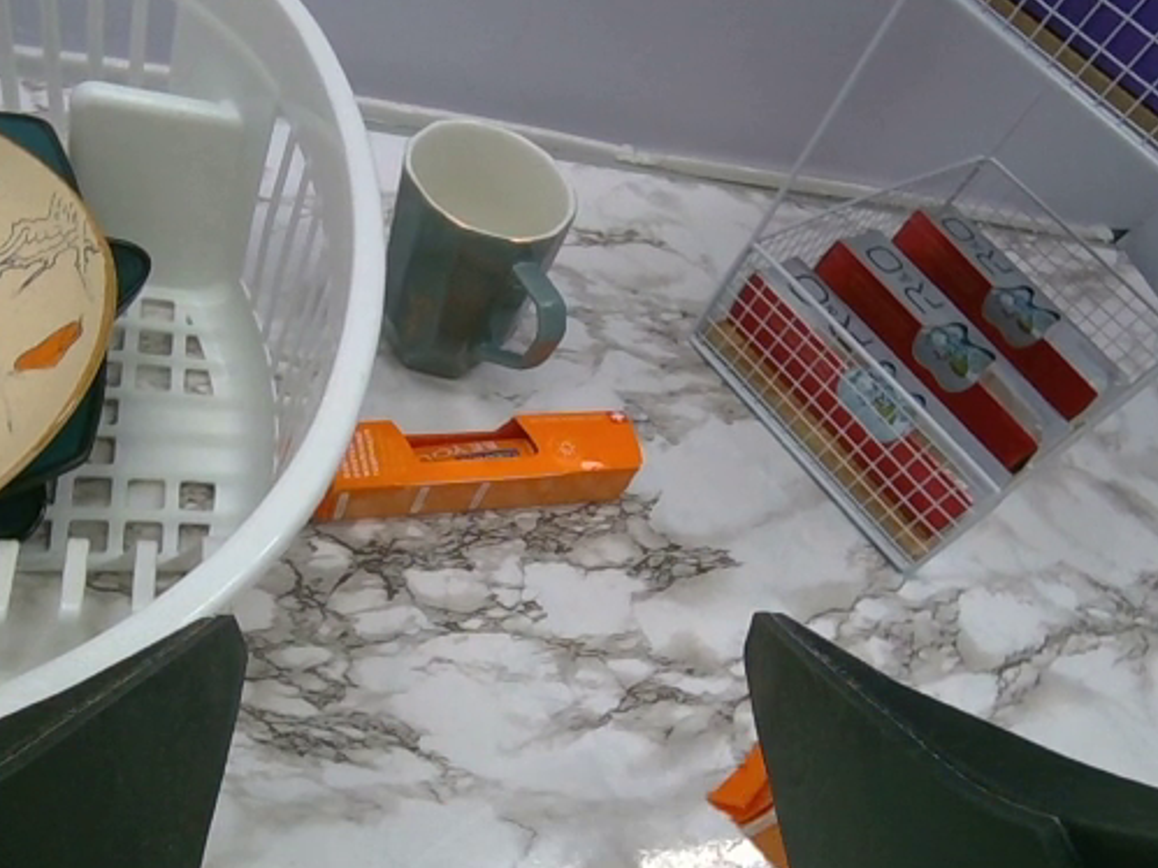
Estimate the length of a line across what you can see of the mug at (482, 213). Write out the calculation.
Actual size ≈ 11.9 cm
Edges: (470, 369), (490, 126)
Apparent size = √((490 − 470)² + (369 − 126)²) = 244 px
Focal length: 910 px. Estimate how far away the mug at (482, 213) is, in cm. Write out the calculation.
Distance from the camera = focal length × actual size ÷ apparent size = 910 × 11.9 ÷ 244 = 44.4 cm
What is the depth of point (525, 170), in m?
0.445
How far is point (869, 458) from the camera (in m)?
0.526
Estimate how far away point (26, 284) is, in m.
0.354
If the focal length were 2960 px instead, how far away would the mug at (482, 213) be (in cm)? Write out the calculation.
Distance from the camera = focal length × actual size ÷ apparent size = 2960 × 11.9 ÷ 244 = 144.4 cm
